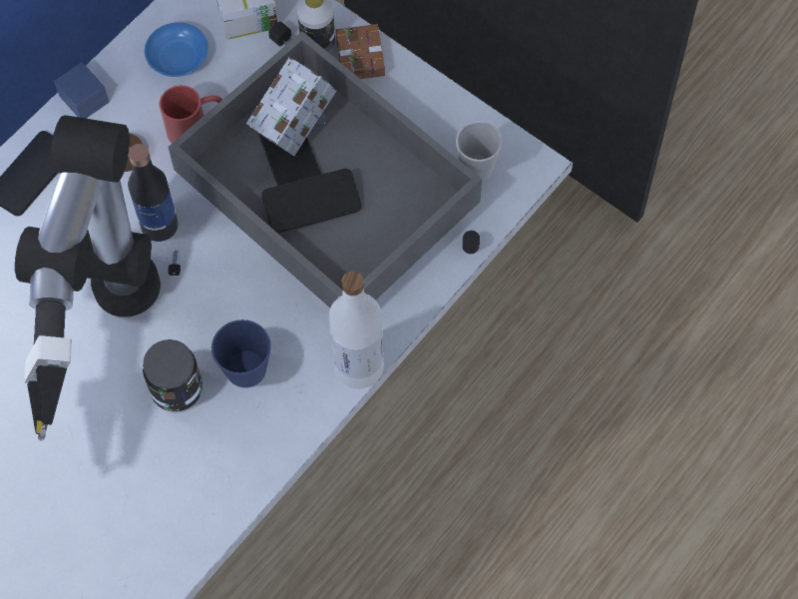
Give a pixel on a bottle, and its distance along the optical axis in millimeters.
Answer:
[151, 196], 2625 millimeters

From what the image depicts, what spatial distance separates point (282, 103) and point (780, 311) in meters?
1.182

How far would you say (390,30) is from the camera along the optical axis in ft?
11.702

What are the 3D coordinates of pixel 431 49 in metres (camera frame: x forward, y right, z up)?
(3.507, 0.066, 0.507)

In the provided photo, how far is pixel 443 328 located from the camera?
3371 mm

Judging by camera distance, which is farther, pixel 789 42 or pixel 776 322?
pixel 789 42

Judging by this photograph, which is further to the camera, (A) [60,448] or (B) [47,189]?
(B) [47,189]

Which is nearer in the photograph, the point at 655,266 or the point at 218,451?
the point at 218,451

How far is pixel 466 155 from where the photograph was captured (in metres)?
2.801

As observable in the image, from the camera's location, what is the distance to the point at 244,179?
279.7cm

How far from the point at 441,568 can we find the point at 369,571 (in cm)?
13.2

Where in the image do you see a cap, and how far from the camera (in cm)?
(471, 242), 271.5 cm

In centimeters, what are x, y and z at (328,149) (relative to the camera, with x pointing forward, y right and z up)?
(281.9, -11.5, 24.5)

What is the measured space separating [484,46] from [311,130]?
0.636 metres

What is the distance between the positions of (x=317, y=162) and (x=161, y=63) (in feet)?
1.070

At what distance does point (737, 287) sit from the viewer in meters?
3.404

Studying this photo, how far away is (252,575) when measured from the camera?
3166 mm

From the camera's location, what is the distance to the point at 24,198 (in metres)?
2.780

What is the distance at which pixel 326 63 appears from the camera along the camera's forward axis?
2816 mm
